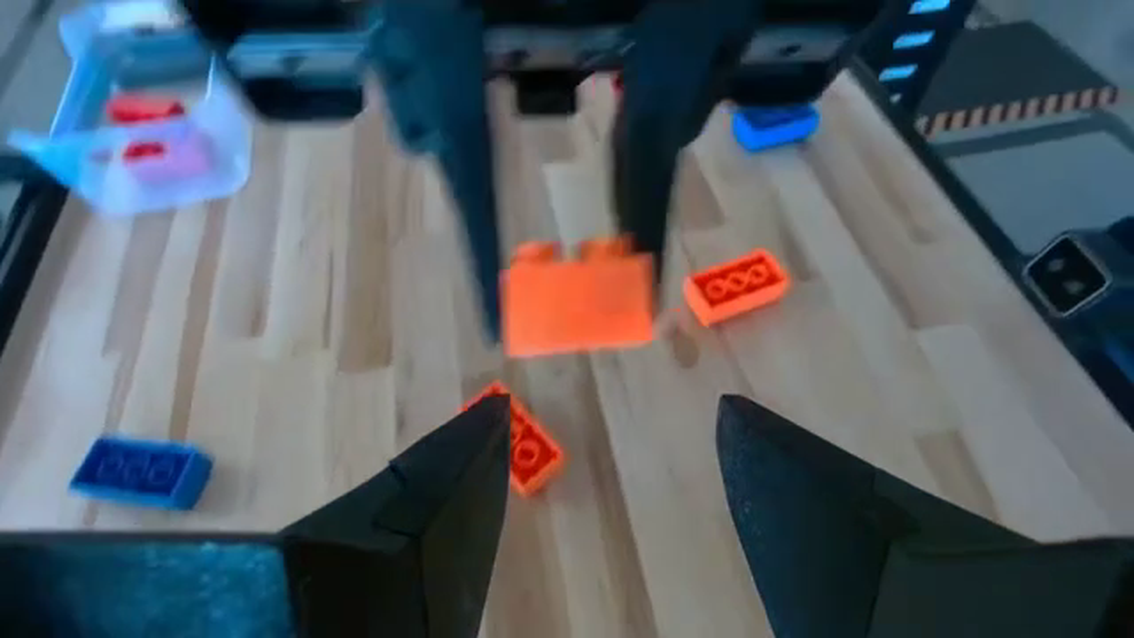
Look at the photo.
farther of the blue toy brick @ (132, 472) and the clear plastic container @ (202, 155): The clear plastic container.
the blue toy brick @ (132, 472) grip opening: 3.8 cm.
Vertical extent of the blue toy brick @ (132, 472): 2.2 cm.
